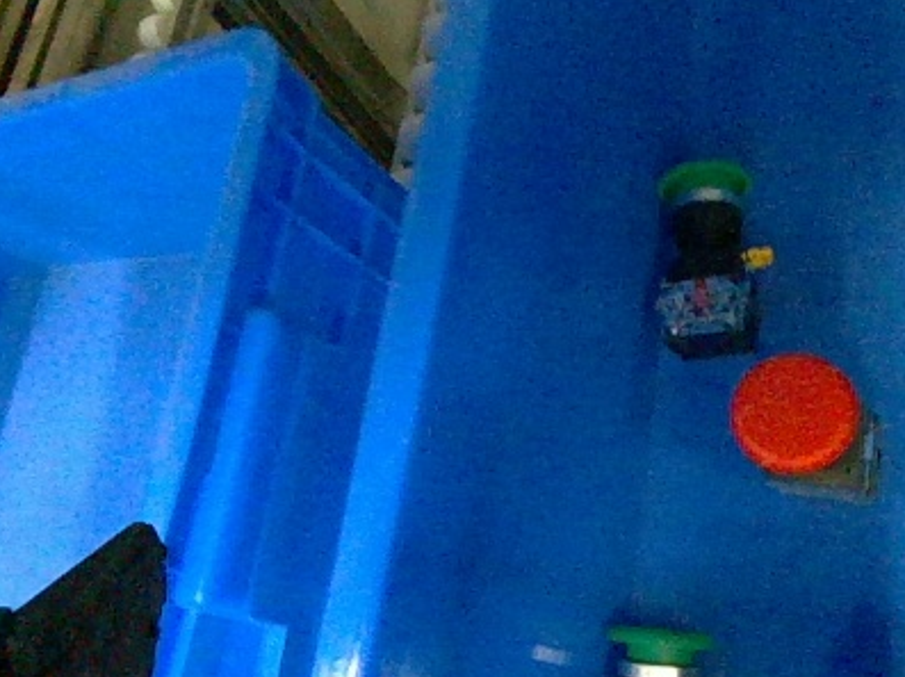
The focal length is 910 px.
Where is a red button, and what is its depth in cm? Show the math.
Position in the image: (796, 406)
Endpoints: (732, 413), (860, 413)
Apparent span = 860 − 732 = 128 px
Real span ≈ 3.7 cm
Depth = focal length × real span ÷ apparent span = 910 × 3.7 ÷ 128 = 26.3 cm
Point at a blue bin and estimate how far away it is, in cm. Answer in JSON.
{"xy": [35, 322], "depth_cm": 63.2}
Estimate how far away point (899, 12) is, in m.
0.389
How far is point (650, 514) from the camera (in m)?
0.360
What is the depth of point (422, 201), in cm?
26.1
